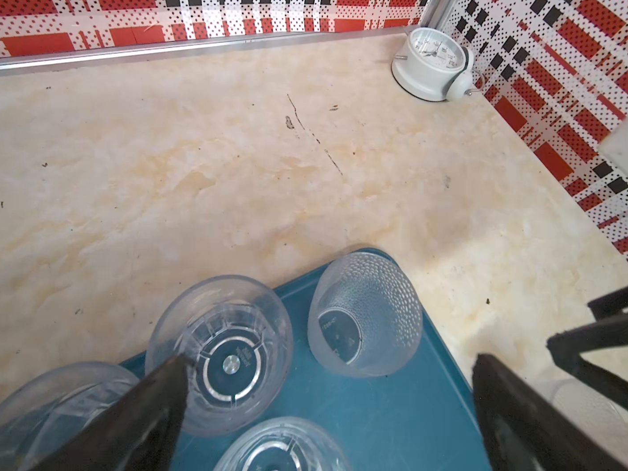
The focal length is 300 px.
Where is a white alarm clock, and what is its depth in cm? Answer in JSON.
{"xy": [432, 64], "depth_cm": 46.8}
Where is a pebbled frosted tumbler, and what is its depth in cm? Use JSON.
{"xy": [364, 330], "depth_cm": 28.9}
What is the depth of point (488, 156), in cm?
47.7
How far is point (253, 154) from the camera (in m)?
0.37
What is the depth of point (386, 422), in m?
0.26
